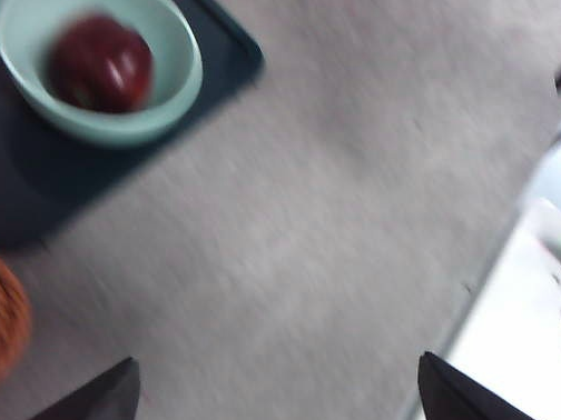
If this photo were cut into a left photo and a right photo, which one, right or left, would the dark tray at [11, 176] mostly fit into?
left
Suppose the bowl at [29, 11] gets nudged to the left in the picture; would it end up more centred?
no
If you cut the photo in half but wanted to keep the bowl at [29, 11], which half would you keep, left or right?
left
